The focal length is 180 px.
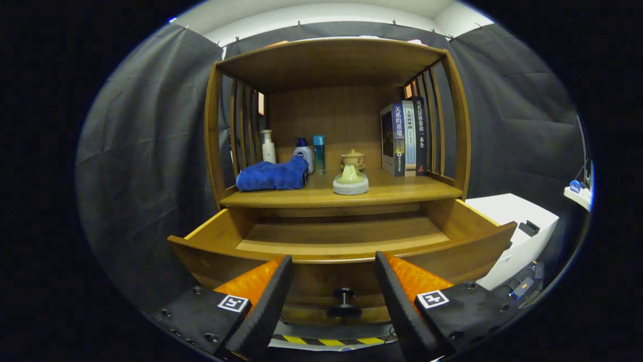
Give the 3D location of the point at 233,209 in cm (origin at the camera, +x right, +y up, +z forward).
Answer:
(-21.2, -7.6, 38.9)

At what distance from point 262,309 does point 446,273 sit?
0.213 meters

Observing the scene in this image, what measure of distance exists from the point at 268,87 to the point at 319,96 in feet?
0.662

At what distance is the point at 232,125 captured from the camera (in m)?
0.418

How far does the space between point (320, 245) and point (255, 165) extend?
0.966ft

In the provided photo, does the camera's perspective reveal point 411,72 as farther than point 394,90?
No

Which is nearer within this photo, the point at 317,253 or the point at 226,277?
the point at 226,277

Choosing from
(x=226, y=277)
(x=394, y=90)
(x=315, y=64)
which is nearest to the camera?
(x=226, y=277)

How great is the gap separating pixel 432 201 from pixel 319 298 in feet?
1.339

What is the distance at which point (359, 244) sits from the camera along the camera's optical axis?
0.369 meters

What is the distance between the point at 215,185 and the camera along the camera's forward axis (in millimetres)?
359

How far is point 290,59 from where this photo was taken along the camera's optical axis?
35.7 centimetres

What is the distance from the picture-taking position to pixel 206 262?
0.178 m

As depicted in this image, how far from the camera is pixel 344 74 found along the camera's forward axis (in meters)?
0.487

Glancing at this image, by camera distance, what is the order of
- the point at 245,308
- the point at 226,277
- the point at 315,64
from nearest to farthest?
the point at 245,308
the point at 226,277
the point at 315,64

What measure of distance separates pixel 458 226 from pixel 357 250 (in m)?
0.236

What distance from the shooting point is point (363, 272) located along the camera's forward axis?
0.153 metres

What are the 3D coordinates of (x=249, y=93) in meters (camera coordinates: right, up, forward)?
(-0.239, 0.328, 0.486)

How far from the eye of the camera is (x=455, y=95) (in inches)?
10.67

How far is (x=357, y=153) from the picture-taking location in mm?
593

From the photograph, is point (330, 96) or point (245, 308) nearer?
point (245, 308)

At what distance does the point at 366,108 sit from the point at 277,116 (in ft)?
1.148

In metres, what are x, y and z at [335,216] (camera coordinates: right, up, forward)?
(0.040, -0.119, 0.513)
